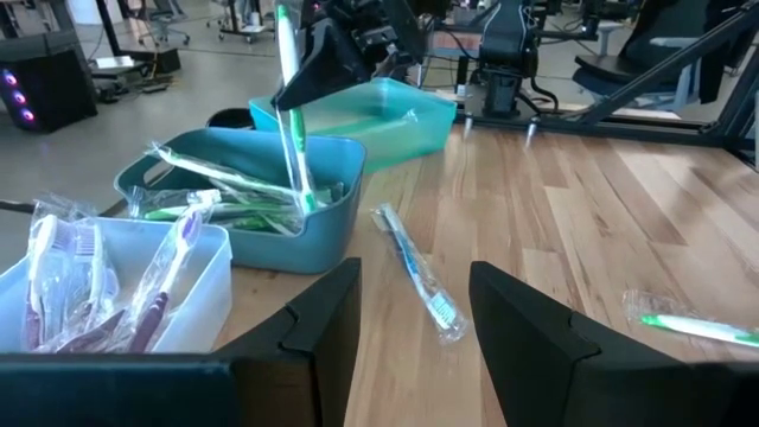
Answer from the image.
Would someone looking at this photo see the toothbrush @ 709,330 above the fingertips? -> no
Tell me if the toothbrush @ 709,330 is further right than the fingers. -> yes
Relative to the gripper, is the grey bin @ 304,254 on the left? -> yes
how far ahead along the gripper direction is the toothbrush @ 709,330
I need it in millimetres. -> 155
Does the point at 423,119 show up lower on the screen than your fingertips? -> no
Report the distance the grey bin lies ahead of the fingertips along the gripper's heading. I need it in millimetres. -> 197
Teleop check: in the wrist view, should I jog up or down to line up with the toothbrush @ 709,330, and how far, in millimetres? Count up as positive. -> -131
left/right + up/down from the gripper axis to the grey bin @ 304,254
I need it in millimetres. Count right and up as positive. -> [-76, -85]
